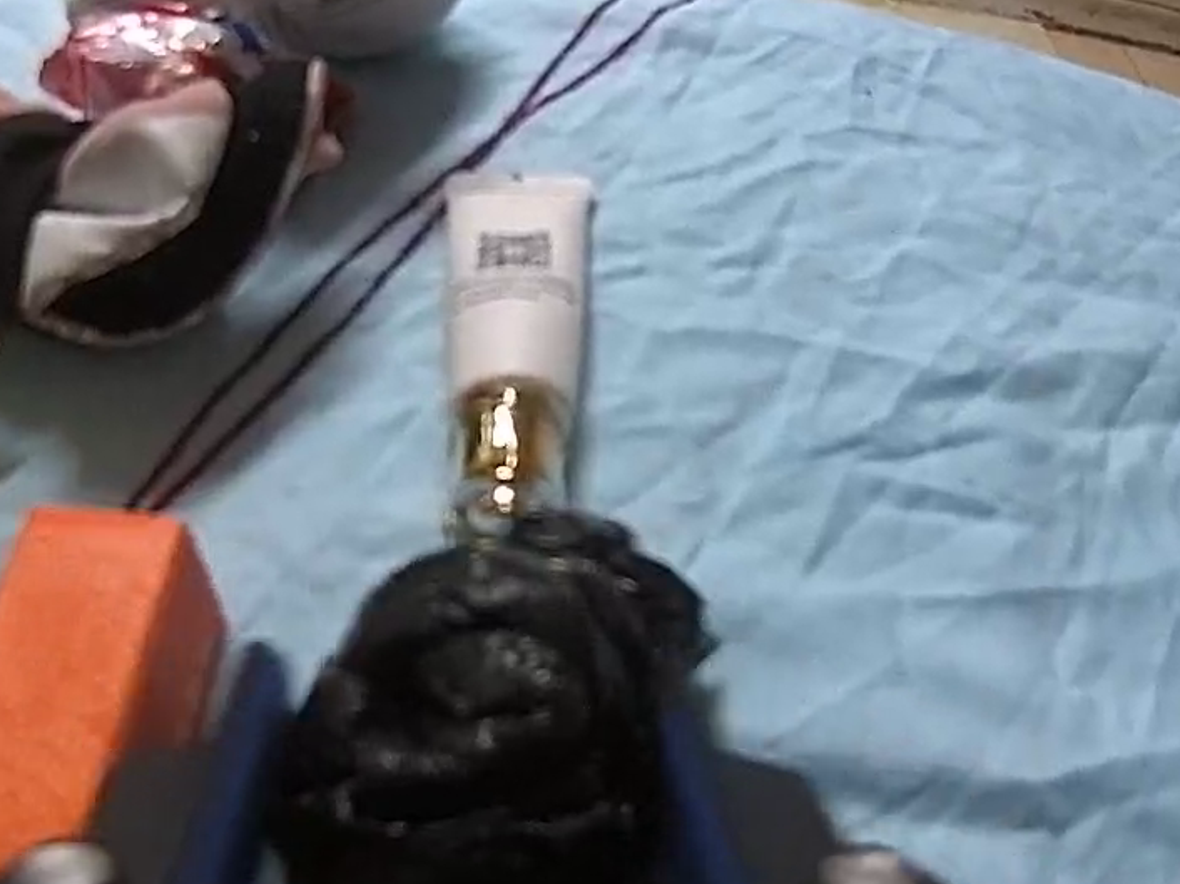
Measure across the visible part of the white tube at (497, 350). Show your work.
Physical span ≈ 2.1 cm
Endpoints: (448, 350), (582, 350)
Span in pixels = 582 − 448 = 134 px
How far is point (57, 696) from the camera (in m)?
0.111
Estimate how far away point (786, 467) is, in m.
0.156
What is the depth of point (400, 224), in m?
0.198
